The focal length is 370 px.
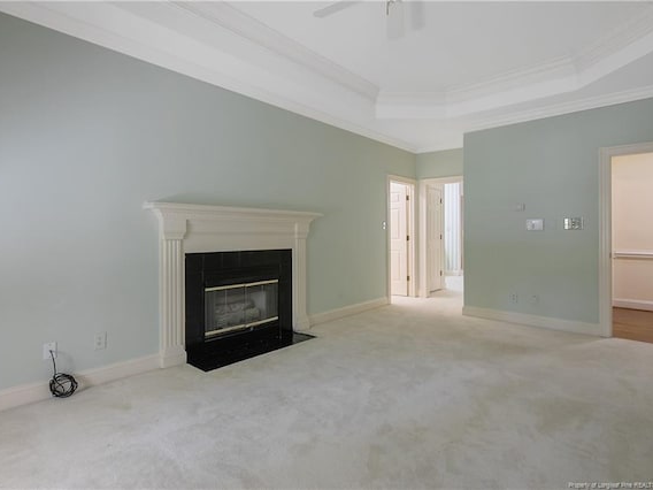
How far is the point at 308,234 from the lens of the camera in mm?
4526

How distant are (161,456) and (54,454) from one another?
0.55 meters

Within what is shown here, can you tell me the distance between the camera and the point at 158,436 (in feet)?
6.78

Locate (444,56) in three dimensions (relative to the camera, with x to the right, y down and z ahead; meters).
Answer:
(1.16, -1.84, 3.66)

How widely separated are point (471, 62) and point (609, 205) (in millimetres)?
2185

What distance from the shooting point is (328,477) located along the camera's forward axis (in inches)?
67.9

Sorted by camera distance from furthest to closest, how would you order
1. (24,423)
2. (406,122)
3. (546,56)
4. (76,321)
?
(406,122), (546,56), (76,321), (24,423)

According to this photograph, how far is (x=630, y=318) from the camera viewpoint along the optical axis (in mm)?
5065

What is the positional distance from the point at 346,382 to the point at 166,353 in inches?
60.9

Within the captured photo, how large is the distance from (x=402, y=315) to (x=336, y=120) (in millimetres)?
2760

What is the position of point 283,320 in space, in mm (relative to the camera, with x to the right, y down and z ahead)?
(-491, 855, 4224)

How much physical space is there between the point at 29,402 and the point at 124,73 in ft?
8.14

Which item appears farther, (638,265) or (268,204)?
(638,265)

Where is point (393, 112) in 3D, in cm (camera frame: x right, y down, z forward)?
(85, -167, 469)

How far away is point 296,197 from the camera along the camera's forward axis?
4.37m

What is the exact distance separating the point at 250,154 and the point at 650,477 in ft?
12.2

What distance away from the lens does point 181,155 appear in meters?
3.28

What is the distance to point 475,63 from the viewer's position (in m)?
3.83

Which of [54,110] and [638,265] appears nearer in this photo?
[54,110]

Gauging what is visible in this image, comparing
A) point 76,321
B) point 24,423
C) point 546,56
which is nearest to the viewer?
point 24,423

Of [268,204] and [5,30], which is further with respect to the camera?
[268,204]

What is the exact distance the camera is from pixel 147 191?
3.06 m

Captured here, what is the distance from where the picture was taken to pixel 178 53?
306 centimetres
